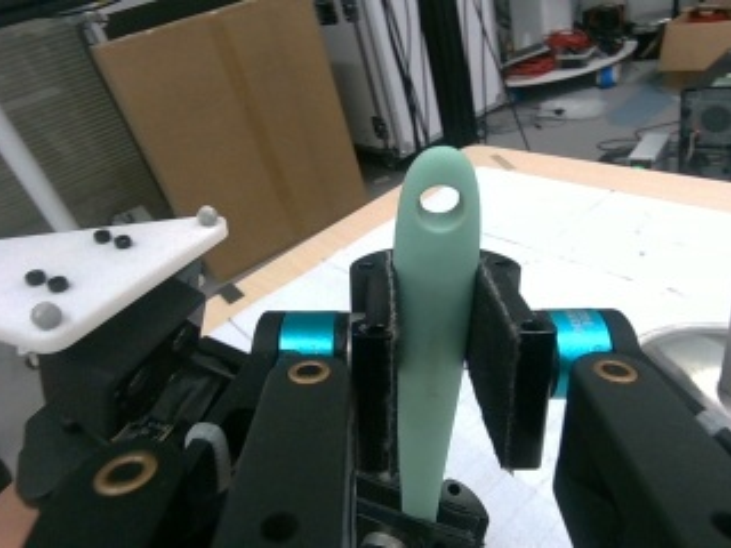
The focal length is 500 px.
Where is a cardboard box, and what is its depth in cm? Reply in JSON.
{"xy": [220, 78], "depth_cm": 170.5}
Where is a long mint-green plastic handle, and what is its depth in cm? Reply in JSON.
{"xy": [437, 236], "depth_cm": 9.3}
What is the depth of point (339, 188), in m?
2.121
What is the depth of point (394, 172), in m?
2.362
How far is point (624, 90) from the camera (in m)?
2.591
